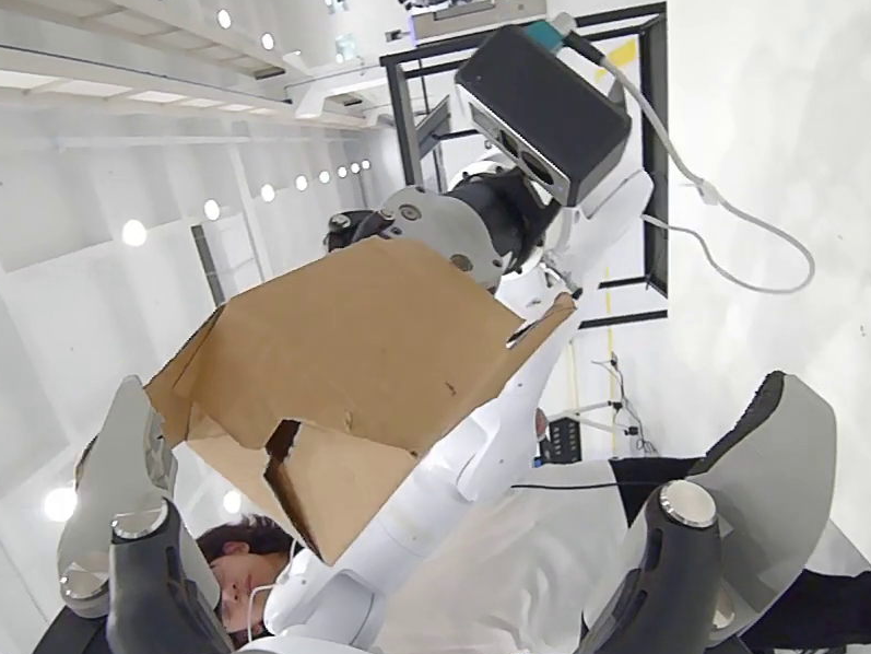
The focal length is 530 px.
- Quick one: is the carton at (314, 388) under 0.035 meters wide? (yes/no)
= no
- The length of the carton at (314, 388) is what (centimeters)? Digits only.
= 12.3
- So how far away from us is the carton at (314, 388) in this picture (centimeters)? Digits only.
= 17.6
